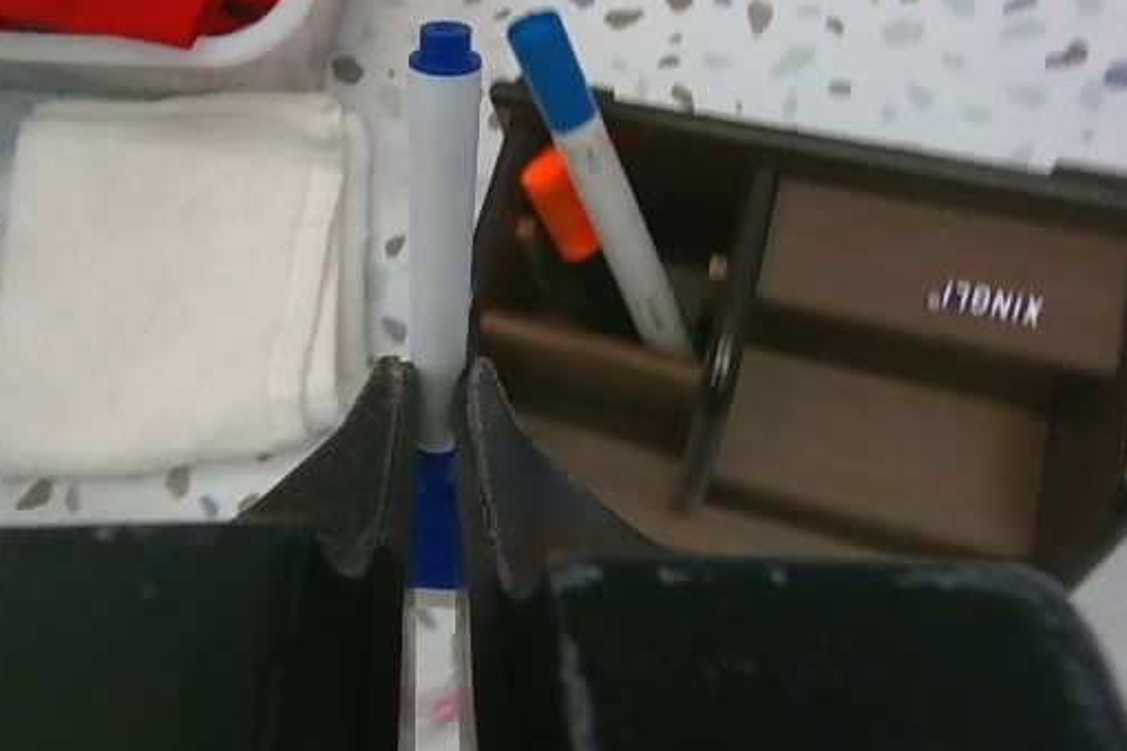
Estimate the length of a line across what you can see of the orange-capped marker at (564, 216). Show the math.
Real size ≈ 3.7 cm
Opposite edges: (535, 157), (585, 258)
Size in pixels = sqrt((585 - 535)^2 + (258 - 157)^2) = 113 px
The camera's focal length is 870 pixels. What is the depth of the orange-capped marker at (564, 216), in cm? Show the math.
Depth = focal length * real size / size in pixels = 870 * 3.7 / 113 = 28.5 cm
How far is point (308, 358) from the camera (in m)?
0.37
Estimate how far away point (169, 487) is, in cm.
40.1
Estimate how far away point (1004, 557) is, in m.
0.25
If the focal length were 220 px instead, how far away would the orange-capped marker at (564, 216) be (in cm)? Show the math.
Depth = focal length * real size / size in pixels = 220 * 3.7 / 113 = 7.2 cm
